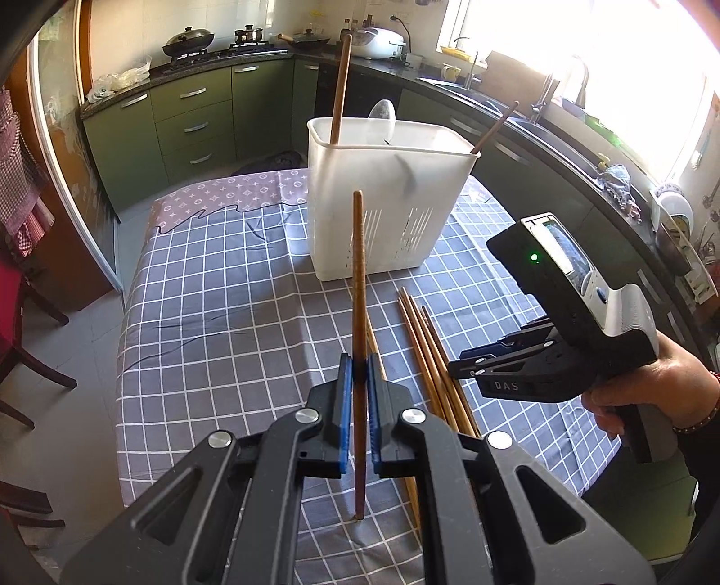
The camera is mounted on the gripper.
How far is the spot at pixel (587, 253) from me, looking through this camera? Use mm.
623mm
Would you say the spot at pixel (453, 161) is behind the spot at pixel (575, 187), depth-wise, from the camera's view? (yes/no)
no
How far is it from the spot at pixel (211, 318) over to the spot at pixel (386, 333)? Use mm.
178mm
